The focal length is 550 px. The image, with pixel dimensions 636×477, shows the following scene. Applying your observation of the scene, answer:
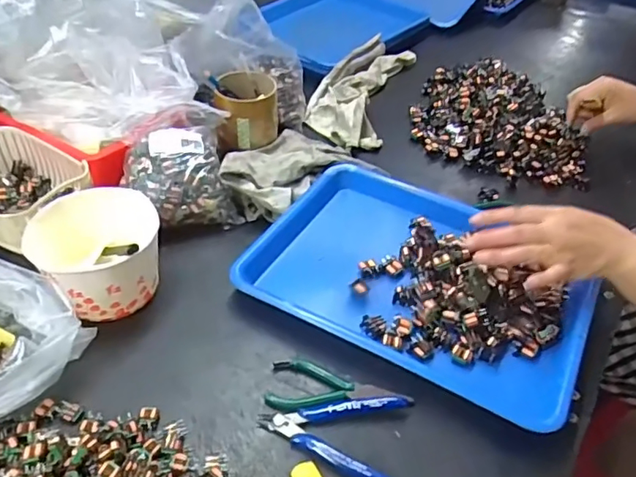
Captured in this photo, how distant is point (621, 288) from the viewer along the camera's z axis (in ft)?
1.738

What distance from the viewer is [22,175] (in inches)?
25.76

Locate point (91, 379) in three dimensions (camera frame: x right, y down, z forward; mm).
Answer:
(-201, 125, 485)

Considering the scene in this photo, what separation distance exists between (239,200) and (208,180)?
0.049 m

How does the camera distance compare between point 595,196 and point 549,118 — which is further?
point 549,118

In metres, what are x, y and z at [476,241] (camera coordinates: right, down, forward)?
(0.151, 0.003, 0.520)

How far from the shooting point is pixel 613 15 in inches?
45.89

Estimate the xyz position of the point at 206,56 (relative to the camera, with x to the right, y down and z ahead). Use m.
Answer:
(-0.159, -0.259, 0.777)

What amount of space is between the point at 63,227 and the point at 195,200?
0.452 ft

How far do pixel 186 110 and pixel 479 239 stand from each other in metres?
0.368

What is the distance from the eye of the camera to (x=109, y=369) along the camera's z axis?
0.496m

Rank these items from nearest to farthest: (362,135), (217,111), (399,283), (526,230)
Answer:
(526,230) → (399,283) → (217,111) → (362,135)

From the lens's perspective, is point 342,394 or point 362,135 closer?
point 342,394

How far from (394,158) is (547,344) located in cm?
33.7

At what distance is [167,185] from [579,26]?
3.598 feet

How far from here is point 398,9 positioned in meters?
1.055

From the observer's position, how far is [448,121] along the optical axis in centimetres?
77.7

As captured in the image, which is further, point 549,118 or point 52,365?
point 549,118

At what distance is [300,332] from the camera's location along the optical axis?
524 mm

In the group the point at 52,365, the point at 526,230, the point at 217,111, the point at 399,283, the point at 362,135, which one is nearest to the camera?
the point at 52,365

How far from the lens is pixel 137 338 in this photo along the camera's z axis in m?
0.525

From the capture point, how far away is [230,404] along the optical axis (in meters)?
0.471

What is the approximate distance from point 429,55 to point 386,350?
2.221ft
